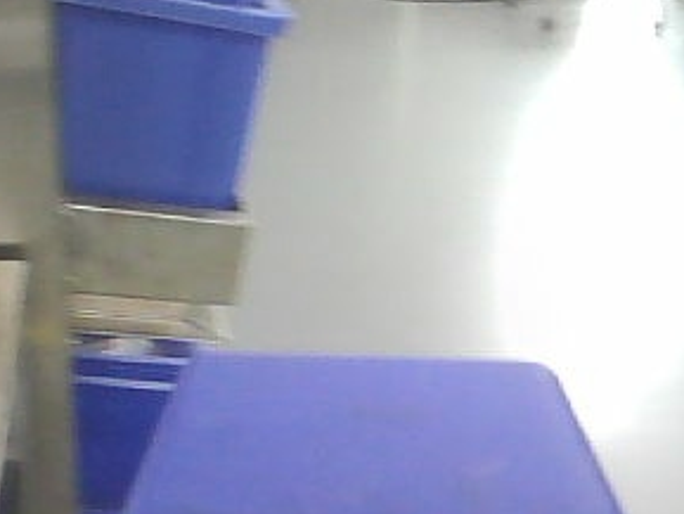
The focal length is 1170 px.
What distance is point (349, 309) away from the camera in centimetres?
231.4

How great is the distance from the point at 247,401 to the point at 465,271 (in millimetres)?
2391

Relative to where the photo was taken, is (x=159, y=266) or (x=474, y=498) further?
(x=159, y=266)

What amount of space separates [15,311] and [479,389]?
24.26 inches

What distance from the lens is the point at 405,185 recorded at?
2.93 metres

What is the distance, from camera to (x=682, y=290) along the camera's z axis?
2.43 meters

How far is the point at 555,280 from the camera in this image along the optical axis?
2467 mm

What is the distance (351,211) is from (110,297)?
191.4cm

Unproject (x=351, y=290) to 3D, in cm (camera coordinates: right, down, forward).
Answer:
(2.0, 6.8, 239.0)

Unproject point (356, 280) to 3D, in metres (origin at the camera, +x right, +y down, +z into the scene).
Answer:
(0.030, 0.049, 2.436)

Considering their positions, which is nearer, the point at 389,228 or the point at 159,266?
the point at 159,266

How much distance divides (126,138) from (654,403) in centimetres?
142.9

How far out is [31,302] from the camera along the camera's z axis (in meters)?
0.78

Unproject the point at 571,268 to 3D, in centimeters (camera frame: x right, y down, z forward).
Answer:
(49.5, 2.5, 251.7)

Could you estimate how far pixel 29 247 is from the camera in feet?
2.52

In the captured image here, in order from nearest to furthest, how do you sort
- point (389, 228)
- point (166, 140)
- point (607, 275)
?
point (166, 140)
point (607, 275)
point (389, 228)

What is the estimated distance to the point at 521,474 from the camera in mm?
100

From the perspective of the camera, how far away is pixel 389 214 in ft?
9.03

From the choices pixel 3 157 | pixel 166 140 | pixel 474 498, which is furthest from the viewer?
pixel 166 140

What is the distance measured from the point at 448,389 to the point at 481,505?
2.3 centimetres

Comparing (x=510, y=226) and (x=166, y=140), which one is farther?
(x=510, y=226)

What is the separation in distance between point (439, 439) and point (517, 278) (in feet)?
7.86

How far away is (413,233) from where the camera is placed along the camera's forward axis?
8.727ft
